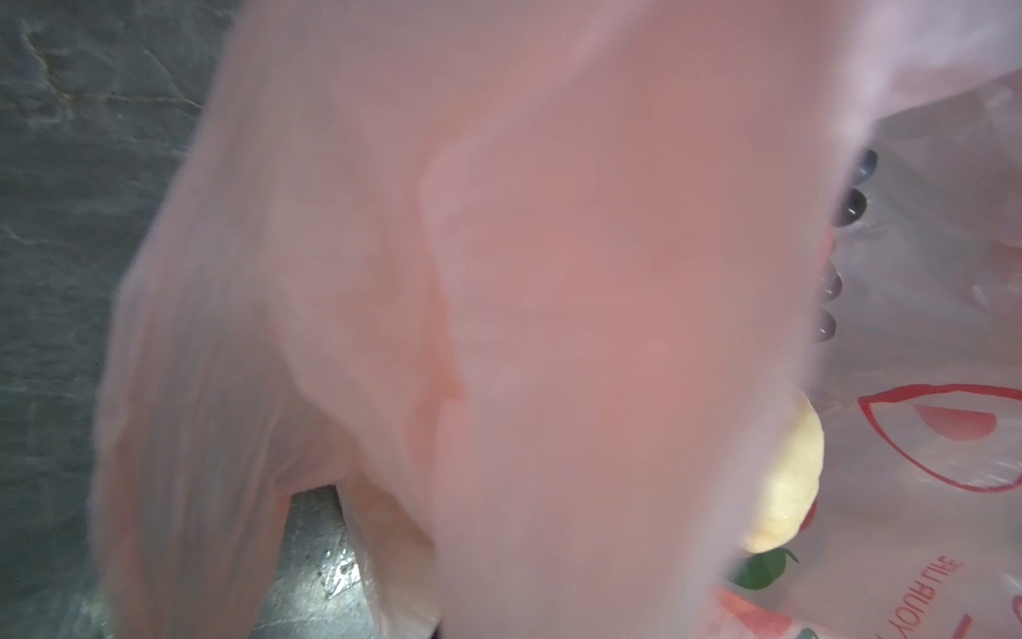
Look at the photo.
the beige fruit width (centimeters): 1.9
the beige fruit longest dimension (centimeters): 5.1
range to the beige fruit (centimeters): 13.4
